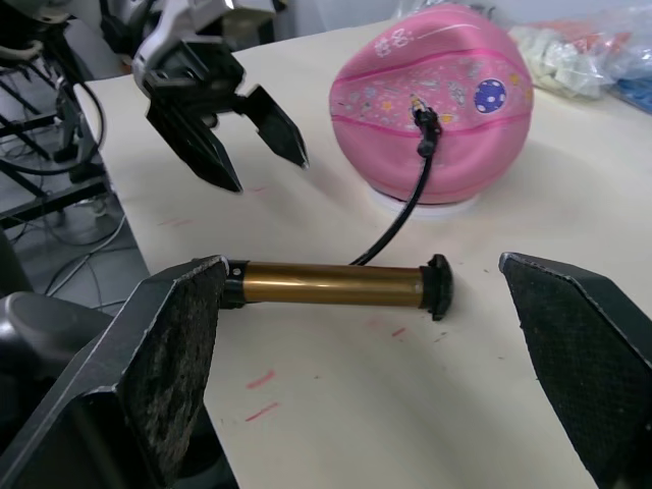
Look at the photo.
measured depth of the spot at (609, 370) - 6 centimeters
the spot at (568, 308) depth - 7 centimeters
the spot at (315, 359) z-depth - 27 centimeters
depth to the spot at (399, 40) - 33 centimeters
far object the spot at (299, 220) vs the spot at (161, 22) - the spot at (299, 220)
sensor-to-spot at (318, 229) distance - 37 centimeters
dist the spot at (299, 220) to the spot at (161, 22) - 19 centimeters
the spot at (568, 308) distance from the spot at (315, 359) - 21 centimeters
